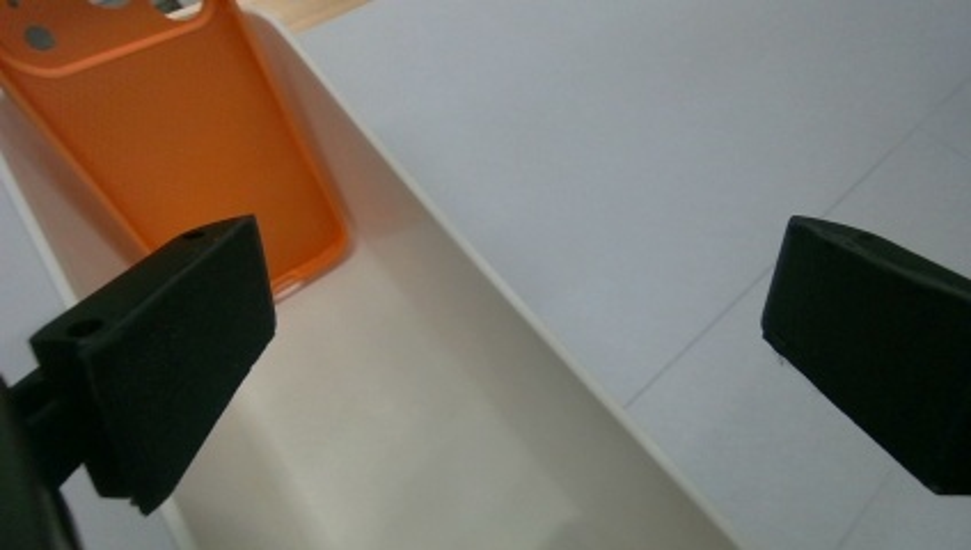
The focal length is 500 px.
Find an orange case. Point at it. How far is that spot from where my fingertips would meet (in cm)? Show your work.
Where the fingertips would meet: at (507, 253), depth ≈ 10.8 cm
Orange case: at (143, 88), depth ≈ 17.1 cm
Ahead = object depth - fingertip depth = 17.1 - 10.8 = 6.3 cm
Right of the fingertips ≈ -12.4 cm
Down from the fingertips ≈ -6.0 cm
Distance = √(ahead² + right² + down²) = √(6.3² + (-12.4)² + (-6.0)²) = 15.1 cm
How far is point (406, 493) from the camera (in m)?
0.193
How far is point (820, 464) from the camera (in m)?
0.210
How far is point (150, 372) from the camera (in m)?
0.061
